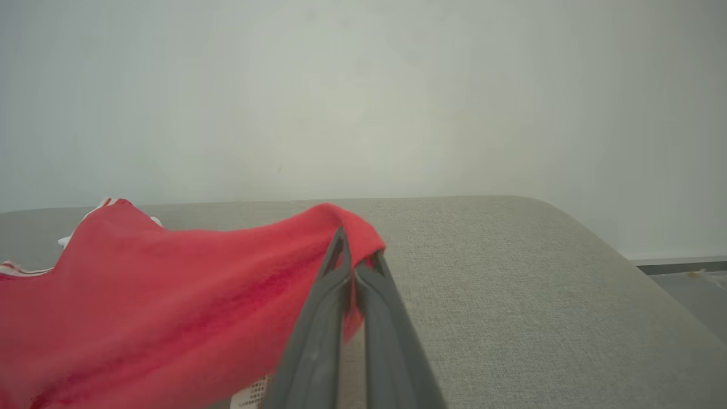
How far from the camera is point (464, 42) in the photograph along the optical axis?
1.603 feet

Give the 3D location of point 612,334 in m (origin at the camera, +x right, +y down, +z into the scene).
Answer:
(0.214, 0.094, 0.235)

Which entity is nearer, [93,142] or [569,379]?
[569,379]

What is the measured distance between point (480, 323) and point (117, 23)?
2.414 ft

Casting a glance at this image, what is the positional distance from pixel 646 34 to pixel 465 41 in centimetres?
33.4

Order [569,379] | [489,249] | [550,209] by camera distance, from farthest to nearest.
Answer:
[550,209], [489,249], [569,379]

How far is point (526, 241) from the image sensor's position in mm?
351

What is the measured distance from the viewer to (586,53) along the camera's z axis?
0.49 meters

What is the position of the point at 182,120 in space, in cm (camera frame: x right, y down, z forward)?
(-36.5, -21.1, 54.8)

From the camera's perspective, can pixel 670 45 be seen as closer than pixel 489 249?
No

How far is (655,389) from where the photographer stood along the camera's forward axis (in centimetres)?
19.5

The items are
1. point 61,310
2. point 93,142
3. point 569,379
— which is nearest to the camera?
point 569,379

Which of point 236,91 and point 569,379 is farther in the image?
point 236,91

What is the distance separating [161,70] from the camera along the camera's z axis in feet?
1.66

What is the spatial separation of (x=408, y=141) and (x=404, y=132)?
20mm

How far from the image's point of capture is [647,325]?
0.799 ft

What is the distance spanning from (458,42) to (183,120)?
541 millimetres

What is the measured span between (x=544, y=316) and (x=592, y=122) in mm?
513

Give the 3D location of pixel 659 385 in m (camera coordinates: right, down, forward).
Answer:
(0.221, 0.120, 0.197)

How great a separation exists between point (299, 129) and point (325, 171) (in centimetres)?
9.9

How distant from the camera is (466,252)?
0.33 meters

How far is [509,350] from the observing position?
0.731 feet

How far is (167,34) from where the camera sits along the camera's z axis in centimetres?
47.8
